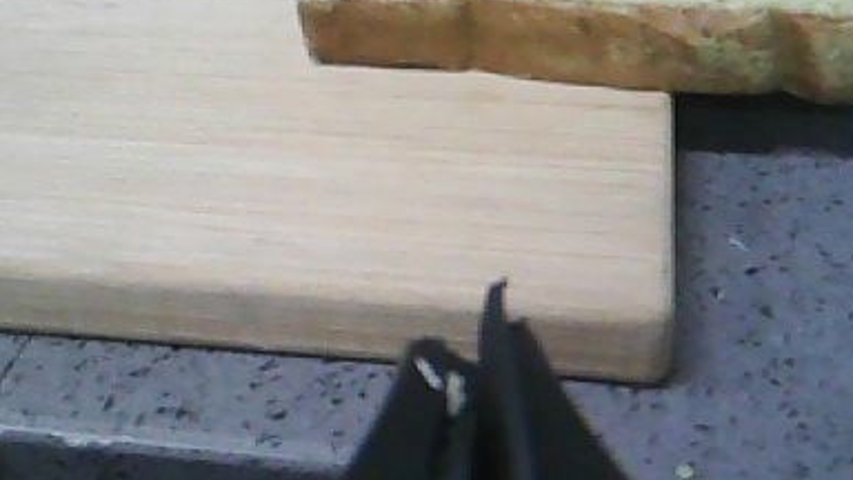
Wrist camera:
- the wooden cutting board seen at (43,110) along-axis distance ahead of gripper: 132 millimetres
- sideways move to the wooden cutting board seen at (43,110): 95 millimetres to the left
